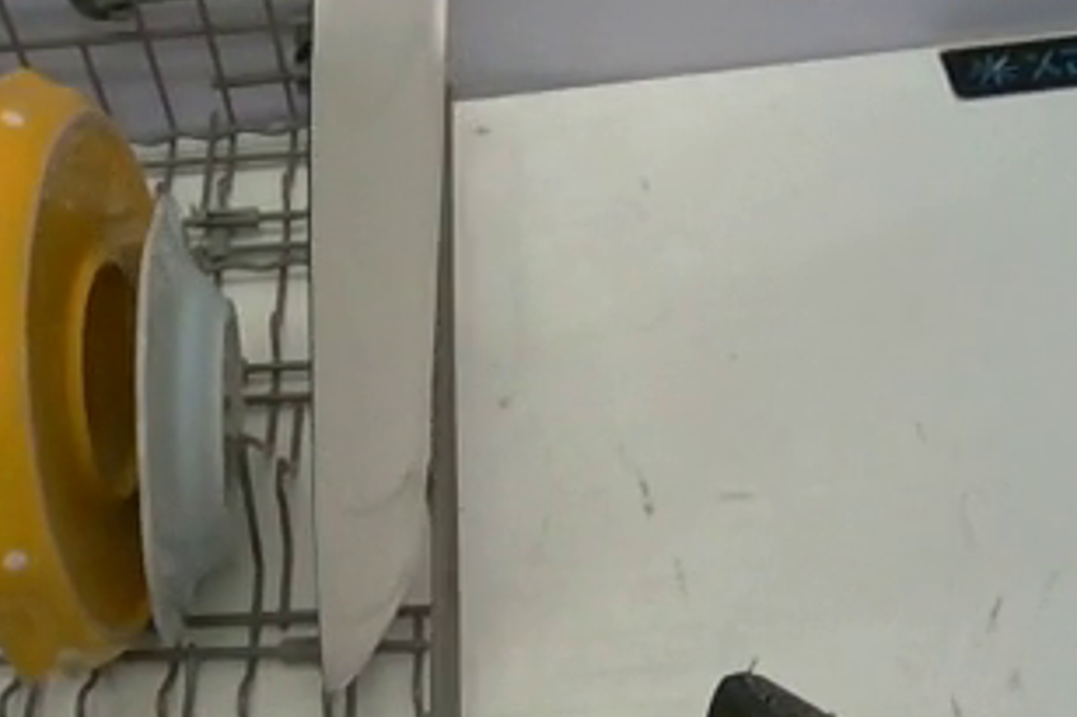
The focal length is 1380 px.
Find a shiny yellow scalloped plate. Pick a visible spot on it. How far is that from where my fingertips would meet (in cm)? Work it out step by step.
Where the fingertips would meet: pixel (317, 708), depth ≈ 14.9 cm
Shiny yellow scalloped plate: pixel (36, 211), depth ≈ 37.4 cm
Ahead = object depth - fingertip depth = 37.4 - 14.9 = 22.5 cm
Right of the fingertips ≈ -8.6 cm
Down from the fingertips ≈ -11.1 cm
Straight-line distance = sqrt(ahead^2 + right^2 + down^2) = sqrt(22.5^2 + (-8.6)^2 + (-11.1)^2) = 26.5 cm
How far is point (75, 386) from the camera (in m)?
0.398
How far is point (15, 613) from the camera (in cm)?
39.2
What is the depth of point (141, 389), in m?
0.389
